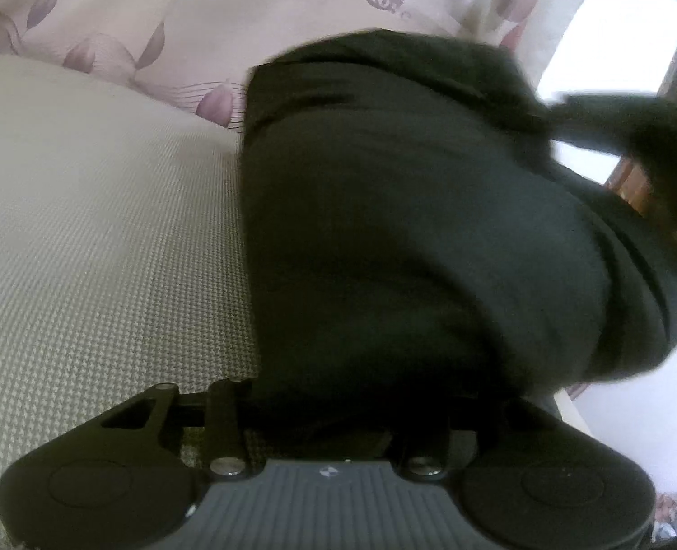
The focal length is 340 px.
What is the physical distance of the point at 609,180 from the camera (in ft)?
2.416

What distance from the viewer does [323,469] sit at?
0.192 feet

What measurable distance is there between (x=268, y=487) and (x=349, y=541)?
19 mm

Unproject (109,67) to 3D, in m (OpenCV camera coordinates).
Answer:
(-0.337, -0.315, 0.343)

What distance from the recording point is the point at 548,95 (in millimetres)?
548

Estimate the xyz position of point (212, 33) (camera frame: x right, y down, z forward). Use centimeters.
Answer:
(-17.6, -34.8, 36.5)

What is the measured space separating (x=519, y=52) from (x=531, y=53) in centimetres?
4.4

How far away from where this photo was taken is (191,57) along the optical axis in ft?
1.241

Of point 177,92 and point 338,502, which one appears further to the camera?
point 177,92

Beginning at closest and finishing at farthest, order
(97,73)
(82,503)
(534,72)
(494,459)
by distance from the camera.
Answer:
(82,503)
(494,459)
(97,73)
(534,72)

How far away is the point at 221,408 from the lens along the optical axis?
0.268 ft

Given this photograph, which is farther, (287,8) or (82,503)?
(287,8)

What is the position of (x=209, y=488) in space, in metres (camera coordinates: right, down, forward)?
(-0.024, 0.040, 0.050)

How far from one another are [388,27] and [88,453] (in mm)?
583

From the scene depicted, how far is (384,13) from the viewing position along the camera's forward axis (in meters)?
0.405

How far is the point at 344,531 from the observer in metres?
0.042

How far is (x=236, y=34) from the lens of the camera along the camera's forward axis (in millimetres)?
377

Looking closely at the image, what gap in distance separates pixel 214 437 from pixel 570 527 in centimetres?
7.6

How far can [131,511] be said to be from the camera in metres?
0.039

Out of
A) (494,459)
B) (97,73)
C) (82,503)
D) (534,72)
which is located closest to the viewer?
(82,503)

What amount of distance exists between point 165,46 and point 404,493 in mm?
544

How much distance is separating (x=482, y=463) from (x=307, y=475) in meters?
0.035

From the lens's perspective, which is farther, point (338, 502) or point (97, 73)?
point (97, 73)
